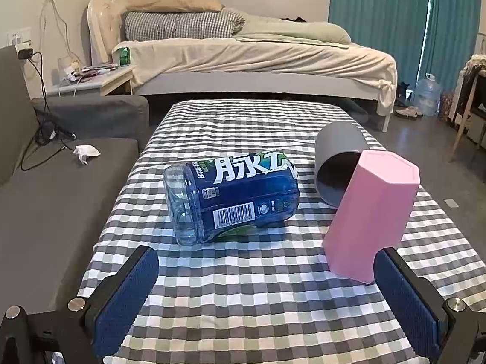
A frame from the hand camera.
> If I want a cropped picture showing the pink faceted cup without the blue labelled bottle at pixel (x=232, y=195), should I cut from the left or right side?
left
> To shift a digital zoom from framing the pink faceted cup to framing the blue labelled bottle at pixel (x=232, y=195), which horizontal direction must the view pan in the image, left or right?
left
